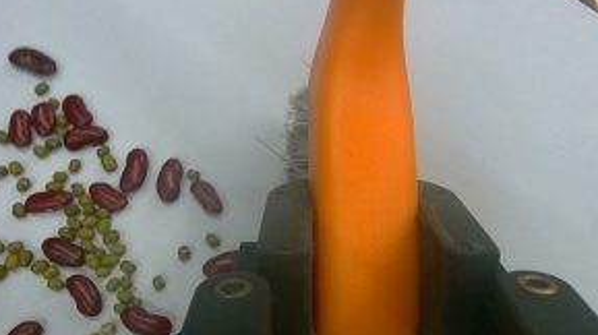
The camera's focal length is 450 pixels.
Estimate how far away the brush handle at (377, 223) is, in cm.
8.0
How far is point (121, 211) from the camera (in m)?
0.163
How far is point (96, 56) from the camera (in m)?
0.179
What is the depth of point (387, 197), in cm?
7.9
